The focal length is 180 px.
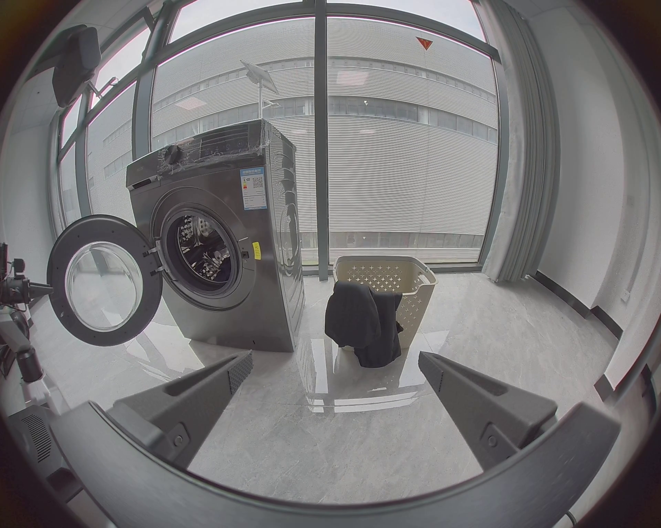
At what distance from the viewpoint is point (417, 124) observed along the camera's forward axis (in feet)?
3.158

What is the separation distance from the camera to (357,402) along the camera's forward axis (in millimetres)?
517

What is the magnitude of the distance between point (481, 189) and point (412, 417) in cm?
166.9

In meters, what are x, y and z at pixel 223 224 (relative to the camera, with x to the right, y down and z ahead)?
(-0.321, -0.116, 0.479)

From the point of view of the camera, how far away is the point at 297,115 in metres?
0.913

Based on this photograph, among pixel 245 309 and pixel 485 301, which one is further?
pixel 485 301

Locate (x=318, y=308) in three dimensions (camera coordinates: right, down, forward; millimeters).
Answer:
(-68, 258, 1006)

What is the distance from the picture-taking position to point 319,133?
877mm

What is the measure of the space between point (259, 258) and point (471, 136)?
1.688m

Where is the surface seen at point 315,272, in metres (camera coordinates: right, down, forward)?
(-0.111, 0.070, 1.345)

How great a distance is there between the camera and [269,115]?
2.963ft

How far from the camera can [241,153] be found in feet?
1.236

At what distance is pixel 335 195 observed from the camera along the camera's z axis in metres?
1.177

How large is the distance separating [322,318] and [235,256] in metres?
0.580

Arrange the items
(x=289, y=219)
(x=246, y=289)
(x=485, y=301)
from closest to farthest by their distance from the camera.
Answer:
1. (x=246, y=289)
2. (x=289, y=219)
3. (x=485, y=301)

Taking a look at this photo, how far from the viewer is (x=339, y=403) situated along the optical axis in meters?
0.516

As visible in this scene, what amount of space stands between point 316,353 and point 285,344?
14.4cm

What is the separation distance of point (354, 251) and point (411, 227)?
485 millimetres

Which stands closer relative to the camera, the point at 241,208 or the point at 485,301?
the point at 241,208

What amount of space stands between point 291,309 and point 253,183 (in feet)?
1.531

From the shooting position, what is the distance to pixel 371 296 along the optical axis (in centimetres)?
55.1

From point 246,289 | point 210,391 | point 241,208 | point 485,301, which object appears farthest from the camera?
point 485,301

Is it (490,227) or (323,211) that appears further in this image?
(490,227)
